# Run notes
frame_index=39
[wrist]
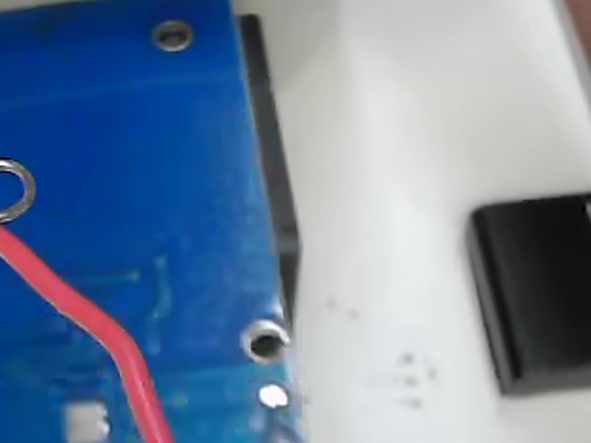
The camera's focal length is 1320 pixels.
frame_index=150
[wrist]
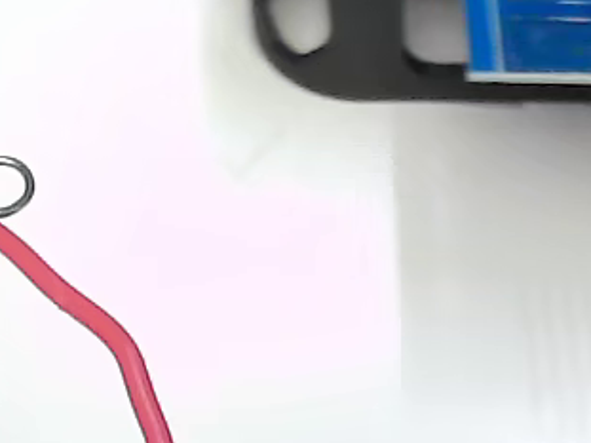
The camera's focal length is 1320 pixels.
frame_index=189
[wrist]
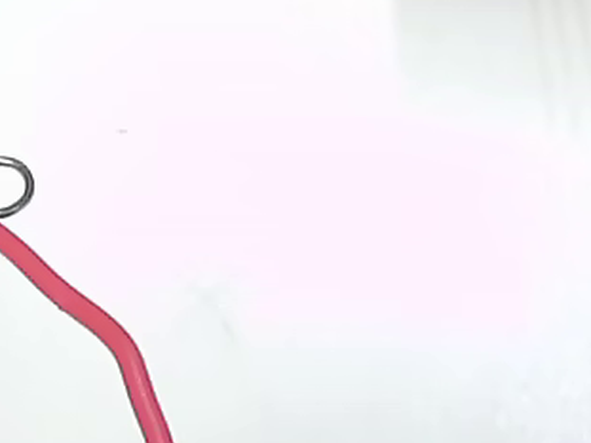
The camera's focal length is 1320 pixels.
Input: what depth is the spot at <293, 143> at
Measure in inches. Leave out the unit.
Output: 11.1
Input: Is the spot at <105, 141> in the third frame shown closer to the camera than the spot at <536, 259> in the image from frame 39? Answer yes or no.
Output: yes
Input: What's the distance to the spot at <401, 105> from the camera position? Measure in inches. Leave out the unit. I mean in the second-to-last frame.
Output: 14.3
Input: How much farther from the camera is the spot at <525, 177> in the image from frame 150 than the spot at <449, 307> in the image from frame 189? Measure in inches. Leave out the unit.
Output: 3.4
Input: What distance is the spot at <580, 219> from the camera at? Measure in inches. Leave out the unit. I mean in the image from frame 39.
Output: 13.9
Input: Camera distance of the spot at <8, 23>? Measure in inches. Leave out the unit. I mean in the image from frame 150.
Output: 15.5
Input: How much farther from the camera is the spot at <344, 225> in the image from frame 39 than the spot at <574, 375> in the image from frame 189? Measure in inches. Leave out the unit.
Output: 4.4
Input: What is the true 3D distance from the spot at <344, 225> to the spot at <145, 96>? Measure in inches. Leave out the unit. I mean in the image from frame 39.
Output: 3.8
